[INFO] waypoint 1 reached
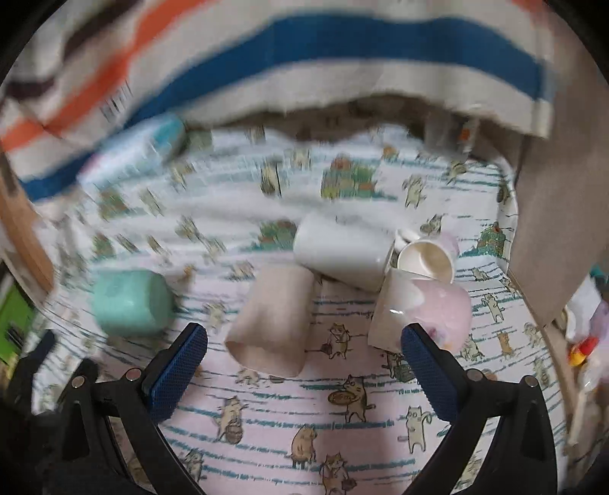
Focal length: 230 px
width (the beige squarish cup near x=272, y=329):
3 inches
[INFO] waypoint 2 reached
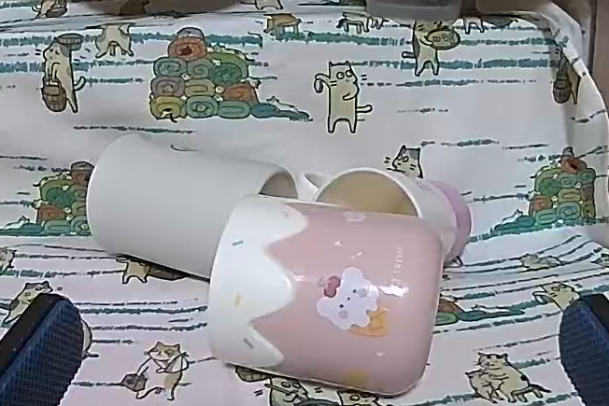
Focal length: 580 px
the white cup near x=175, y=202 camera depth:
13 inches
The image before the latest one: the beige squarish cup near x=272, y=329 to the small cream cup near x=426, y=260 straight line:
8 inches
